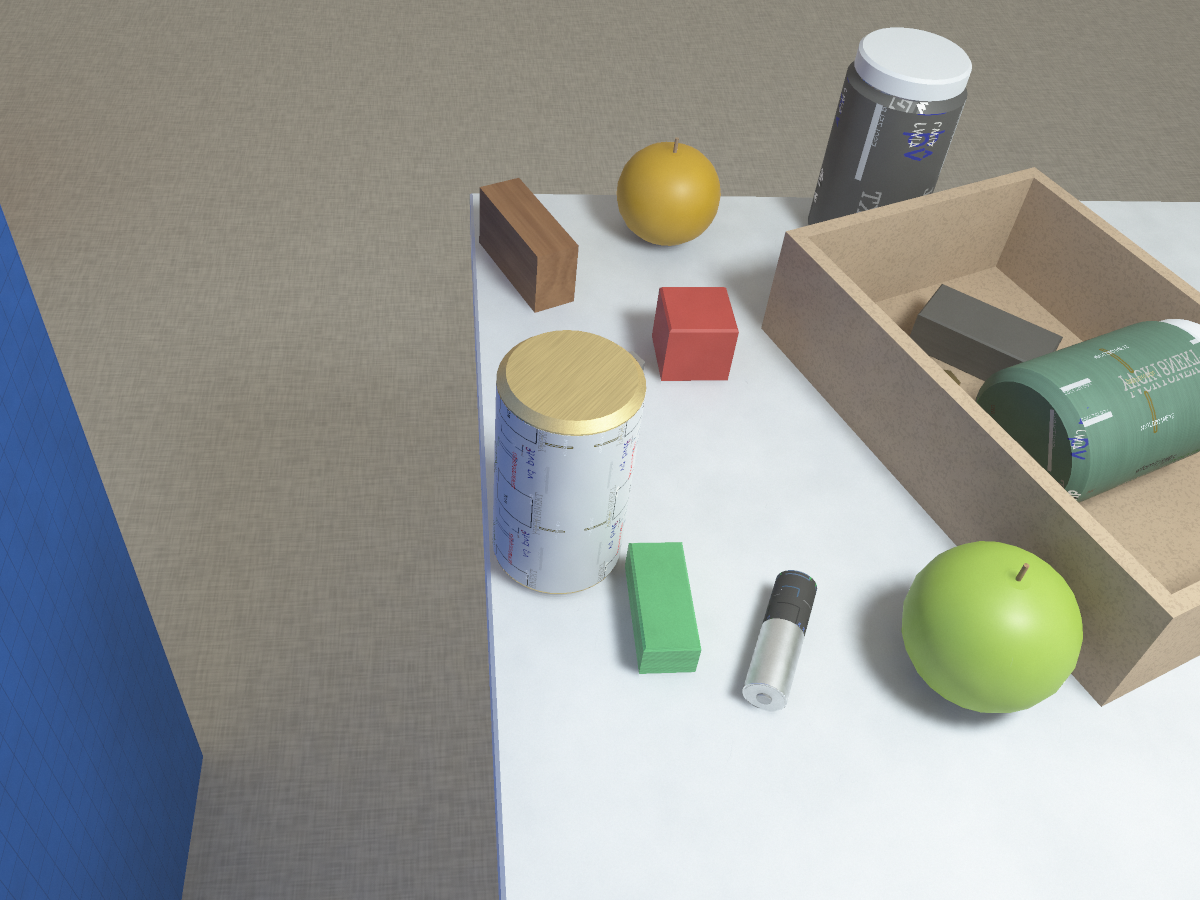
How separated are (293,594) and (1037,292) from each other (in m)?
1.09

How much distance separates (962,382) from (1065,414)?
126 mm

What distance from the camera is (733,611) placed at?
55.0 centimetres

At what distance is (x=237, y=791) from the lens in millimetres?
1308

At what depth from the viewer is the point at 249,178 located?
216.1 cm

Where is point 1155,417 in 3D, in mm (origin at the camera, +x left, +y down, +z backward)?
(-289, -17, -571)

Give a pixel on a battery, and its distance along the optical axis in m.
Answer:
(780, 641), 0.515 m

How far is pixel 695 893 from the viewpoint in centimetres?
45.2

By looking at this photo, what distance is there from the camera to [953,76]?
667 millimetres

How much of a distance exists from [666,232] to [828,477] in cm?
20.8

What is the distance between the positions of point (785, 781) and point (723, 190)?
1921mm

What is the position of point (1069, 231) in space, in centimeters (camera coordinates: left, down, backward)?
(-30.0, -13.9, -70.2)

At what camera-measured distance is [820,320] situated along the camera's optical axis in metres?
0.64

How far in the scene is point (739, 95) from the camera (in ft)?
8.37

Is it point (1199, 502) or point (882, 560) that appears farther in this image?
point (1199, 502)

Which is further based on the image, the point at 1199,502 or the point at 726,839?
the point at 1199,502

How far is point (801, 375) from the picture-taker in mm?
676

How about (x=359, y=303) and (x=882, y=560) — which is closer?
(x=882, y=560)
